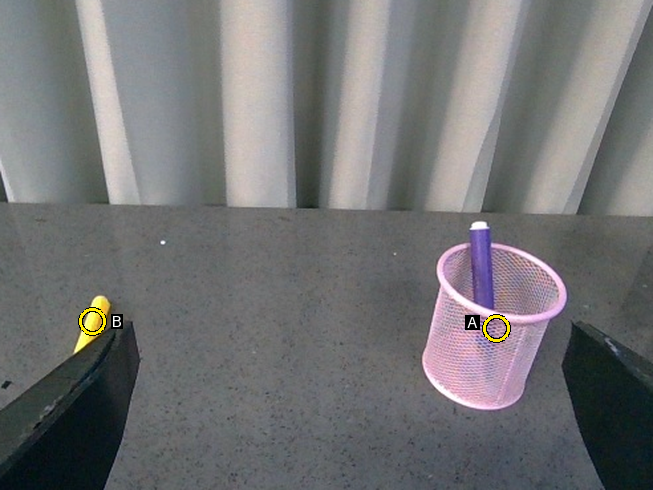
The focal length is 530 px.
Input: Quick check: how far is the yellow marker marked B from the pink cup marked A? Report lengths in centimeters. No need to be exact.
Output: About 33 cm.
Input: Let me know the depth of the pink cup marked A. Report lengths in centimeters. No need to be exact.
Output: About 35 cm.
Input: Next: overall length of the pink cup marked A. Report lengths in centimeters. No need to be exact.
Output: About 13 cm.
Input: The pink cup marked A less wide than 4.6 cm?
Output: No.
